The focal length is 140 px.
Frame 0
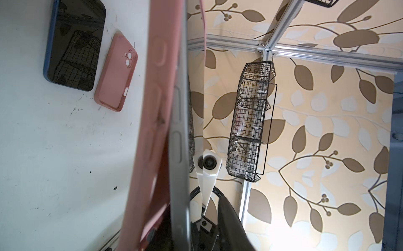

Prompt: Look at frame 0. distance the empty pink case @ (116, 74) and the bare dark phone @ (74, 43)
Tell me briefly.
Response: 99 mm or so.

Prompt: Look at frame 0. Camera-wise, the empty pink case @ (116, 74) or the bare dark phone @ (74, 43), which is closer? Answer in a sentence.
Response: The bare dark phone is closer.

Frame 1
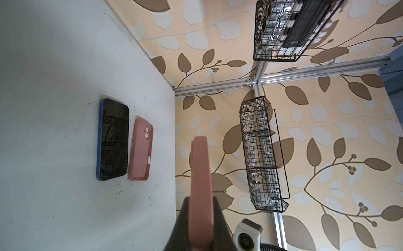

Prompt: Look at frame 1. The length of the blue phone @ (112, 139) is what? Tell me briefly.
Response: Approximately 149 mm.

